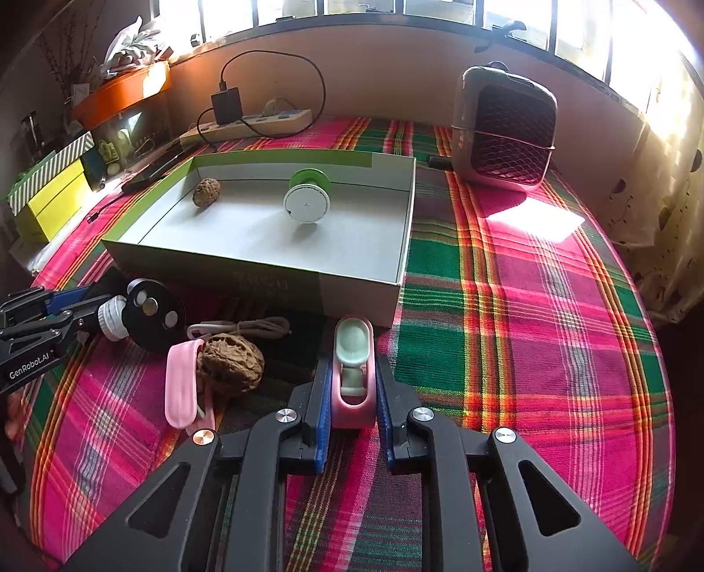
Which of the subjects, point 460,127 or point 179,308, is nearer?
point 179,308

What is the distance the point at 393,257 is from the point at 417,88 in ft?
1.316

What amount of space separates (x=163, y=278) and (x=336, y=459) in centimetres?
16.7

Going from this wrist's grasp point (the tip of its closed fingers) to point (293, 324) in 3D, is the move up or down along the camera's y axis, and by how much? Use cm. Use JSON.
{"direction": "up", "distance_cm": 2.1}

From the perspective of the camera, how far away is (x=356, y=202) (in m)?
0.218

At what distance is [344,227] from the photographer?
197 mm

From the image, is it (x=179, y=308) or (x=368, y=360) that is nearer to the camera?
(x=368, y=360)

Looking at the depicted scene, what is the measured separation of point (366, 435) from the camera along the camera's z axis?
10.9 cm

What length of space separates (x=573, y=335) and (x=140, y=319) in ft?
0.906

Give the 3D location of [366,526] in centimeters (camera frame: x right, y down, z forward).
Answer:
(0.7, 9.6, 8.2)

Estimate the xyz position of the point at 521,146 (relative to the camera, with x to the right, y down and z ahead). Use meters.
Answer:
(0.171, -0.148, 0.201)

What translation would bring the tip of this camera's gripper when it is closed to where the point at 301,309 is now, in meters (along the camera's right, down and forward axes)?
(-0.028, -0.029, 0.019)

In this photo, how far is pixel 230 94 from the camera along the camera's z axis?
34.3cm

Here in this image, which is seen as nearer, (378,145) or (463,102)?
(463,102)

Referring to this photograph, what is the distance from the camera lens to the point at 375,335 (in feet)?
0.465

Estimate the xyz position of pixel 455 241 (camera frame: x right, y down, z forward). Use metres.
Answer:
(0.079, -0.041, 0.192)

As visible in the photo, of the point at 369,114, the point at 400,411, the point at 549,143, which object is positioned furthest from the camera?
the point at 369,114

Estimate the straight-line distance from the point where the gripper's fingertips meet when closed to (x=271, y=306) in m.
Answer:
0.060

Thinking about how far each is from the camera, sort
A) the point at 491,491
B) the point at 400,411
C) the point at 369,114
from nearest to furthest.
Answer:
the point at 491,491, the point at 400,411, the point at 369,114

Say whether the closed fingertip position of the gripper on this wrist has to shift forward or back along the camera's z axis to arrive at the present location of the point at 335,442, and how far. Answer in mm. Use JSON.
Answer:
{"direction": "back", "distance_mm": 22}

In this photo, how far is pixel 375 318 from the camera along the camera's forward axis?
13.9 cm

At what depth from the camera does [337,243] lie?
0.613 ft

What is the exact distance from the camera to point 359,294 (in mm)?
127

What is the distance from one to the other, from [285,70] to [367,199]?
41.1cm

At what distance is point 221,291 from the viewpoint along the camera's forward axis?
15.5 centimetres

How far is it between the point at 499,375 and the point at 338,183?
20.7cm

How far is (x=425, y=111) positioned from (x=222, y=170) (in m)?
0.370
